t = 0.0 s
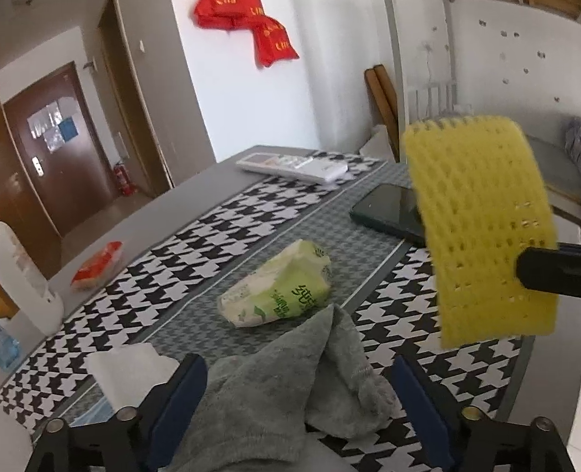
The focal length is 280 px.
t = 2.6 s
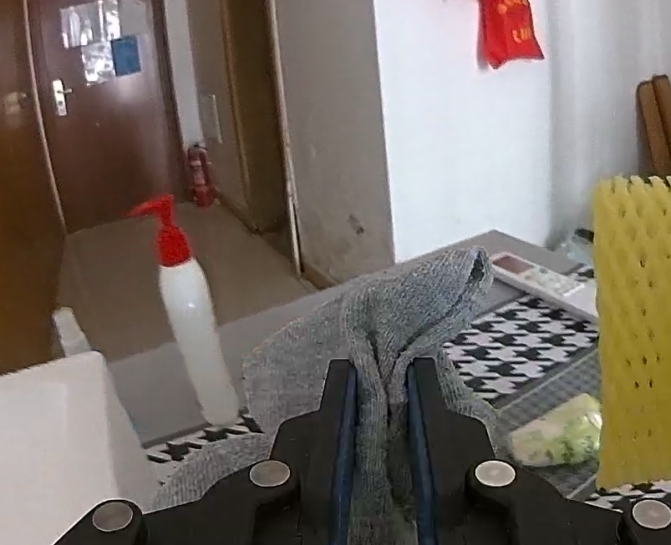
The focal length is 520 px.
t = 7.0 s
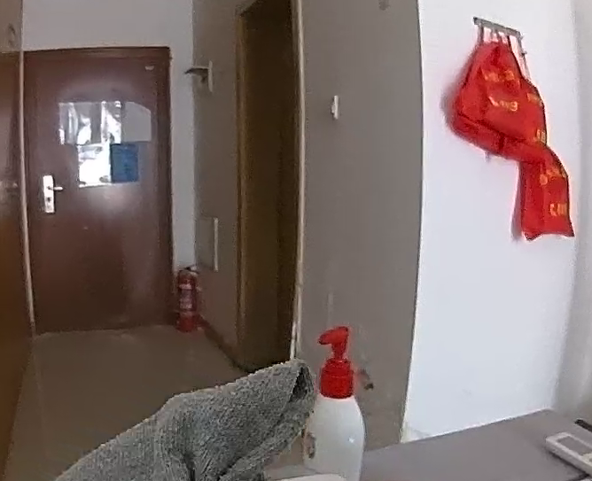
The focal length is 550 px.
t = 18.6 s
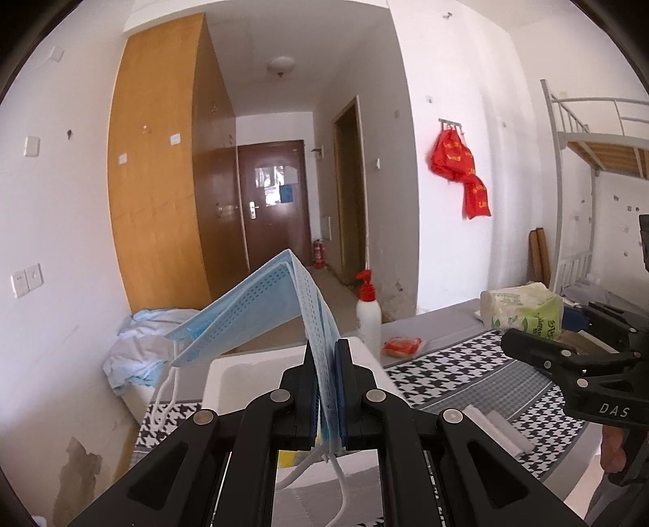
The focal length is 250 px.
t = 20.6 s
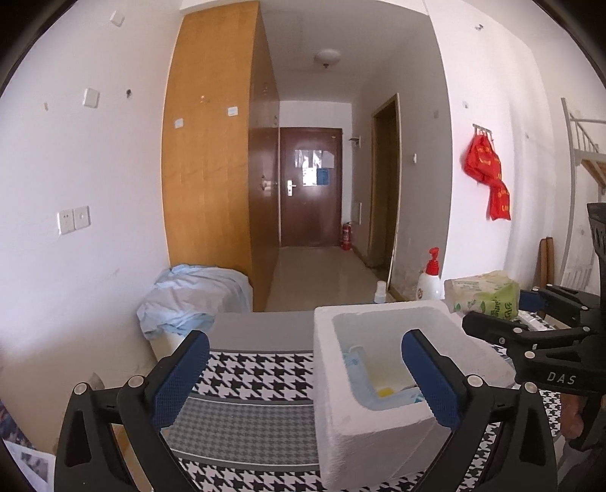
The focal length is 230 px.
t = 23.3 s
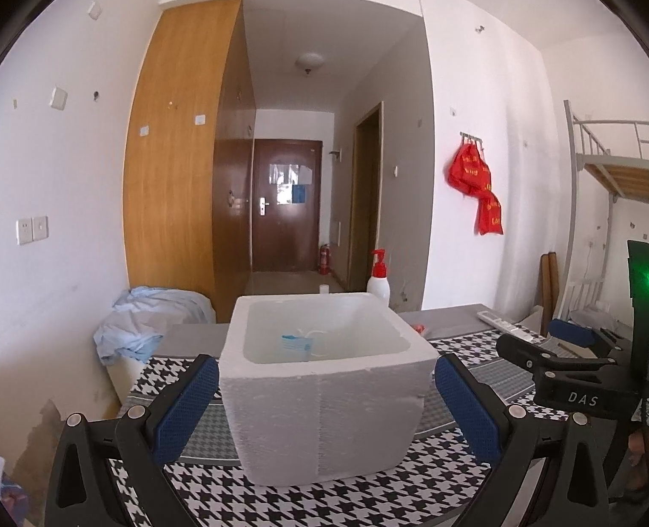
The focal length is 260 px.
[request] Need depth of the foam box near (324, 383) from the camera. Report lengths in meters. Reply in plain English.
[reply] The camera is separated from the foam box near (324, 383) by 0.171 meters.
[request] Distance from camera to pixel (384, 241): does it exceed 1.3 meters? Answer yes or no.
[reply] yes
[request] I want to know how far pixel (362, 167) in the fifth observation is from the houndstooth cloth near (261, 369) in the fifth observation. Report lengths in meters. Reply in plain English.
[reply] A straight line from pixel (362, 167) in the fifth observation to the houndstooth cloth near (261, 369) in the fifth observation would be 3.187 meters long.
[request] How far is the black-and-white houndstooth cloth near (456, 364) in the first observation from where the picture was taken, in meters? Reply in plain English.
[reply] From the lens, the black-and-white houndstooth cloth near (456, 364) in the first observation is about 0.131 meters away.
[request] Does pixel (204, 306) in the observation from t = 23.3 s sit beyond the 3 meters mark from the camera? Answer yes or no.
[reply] no
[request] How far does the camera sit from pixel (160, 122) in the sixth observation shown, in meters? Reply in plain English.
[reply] Looking through the camera, pixel (160, 122) in the sixth observation shown is about 1.113 meters away.
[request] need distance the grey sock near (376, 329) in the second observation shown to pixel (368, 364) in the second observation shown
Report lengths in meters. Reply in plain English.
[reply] As the crow flies, the grey sock near (376, 329) in the second observation shown to pixel (368, 364) in the second observation shown is 0.009 meters.
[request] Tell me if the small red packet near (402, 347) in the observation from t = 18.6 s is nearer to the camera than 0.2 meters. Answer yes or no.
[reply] no
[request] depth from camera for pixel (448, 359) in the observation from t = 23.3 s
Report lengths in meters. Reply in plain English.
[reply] The camera's distance to pixel (448, 359) in the observation from t = 23.3 s comes out to 0.095 meters.
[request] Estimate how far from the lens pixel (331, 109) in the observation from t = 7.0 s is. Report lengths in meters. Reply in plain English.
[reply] Pixel (331, 109) in the observation from t = 7.0 s has a depth from the camera of 1.940 meters.
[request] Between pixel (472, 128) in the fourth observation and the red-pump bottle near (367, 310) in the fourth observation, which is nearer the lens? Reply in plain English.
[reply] Of the red-pump bottle near (367, 310) in the fourth observation and pixel (472, 128) in the fourth observation, nearest the camera position is the red-pump bottle near (367, 310) in the fourth observation.
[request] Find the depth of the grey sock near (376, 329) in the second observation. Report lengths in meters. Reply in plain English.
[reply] The scene depth at the grey sock near (376, 329) in the second observation is 0.121 meters.
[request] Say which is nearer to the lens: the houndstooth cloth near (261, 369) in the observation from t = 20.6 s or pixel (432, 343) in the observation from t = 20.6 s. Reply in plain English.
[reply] The nearer to the camera, of the houndstooth cloth near (261, 369) in the observation from t = 20.6 s and pixel (432, 343) in the observation from t = 20.6 s, is pixel (432, 343) in the observation from t = 20.6 s.
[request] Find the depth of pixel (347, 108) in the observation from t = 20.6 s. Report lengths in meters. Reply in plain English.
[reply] Along the camera's viewing axis, pixel (347, 108) in the observation from t = 20.6 s is 3.242 meters out.
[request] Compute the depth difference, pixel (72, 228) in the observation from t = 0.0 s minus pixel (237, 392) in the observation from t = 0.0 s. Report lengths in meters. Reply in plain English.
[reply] The range offset of pixel (72, 228) in the observation from t = 0.0 s beyond pixel (237, 392) in the observation from t = 0.0 s is 2.678 meters.
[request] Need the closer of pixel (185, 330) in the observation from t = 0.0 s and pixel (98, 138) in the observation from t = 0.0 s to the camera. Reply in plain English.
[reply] Of pixel (185, 330) in the observation from t = 0.0 s and pixel (98, 138) in the observation from t = 0.0 s, the shallower in depth is pixel (185, 330) in the observation from t = 0.0 s.
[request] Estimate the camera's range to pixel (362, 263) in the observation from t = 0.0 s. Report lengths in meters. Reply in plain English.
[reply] Seen from the camera, pixel (362, 263) in the observation from t = 0.0 s lies at a depth of 0.219 meters.
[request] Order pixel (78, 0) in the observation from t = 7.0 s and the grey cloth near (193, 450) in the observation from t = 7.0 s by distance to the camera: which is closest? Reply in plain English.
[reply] Of pixel (78, 0) in the observation from t = 7.0 s and the grey cloth near (193, 450) in the observation from t = 7.0 s, the shallower in depth is the grey cloth near (193, 450) in the observation from t = 7.0 s.
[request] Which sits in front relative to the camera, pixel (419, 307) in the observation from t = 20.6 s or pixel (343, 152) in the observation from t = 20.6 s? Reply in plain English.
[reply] Between pixel (419, 307) in the observation from t = 20.6 s and pixel (343, 152) in the observation from t = 20.6 s, the one that comes first in depth is pixel (419, 307) in the observation from t = 20.6 s.
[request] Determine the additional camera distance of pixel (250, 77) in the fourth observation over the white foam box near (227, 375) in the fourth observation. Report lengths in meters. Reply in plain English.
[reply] The additional distance from the camera to pixel (250, 77) in the fourth observation, beyond the white foam box near (227, 375) in the fourth observation, is 1.668 meters.
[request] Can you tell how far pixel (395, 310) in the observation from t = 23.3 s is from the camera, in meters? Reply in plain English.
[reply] In camera coordinates, pixel (395, 310) in the observation from t = 23.3 s has a depth of 1.921 meters.
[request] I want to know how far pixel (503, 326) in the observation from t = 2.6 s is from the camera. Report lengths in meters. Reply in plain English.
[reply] Pixel (503, 326) in the observation from t = 2.6 s appears at a camera distance of 0.508 meters.
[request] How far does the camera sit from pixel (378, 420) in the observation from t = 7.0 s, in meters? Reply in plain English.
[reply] Relative to the camera, pixel (378, 420) in the observation from t = 7.0 s sits at a depth of 1.677 meters.
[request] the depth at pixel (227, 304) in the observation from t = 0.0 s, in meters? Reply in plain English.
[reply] From the lens, pixel (227, 304) in the observation from t = 0.0 s is about 0.177 meters away.
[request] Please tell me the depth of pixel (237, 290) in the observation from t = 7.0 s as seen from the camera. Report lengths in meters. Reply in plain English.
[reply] Pixel (237, 290) in the observation from t = 7.0 s sits 3.007 meters from the camera.
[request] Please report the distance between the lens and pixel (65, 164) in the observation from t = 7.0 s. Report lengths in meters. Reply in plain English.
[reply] Judging by eye, pixel (65, 164) in the observation from t = 7.0 s is 3.480 meters from the camera.
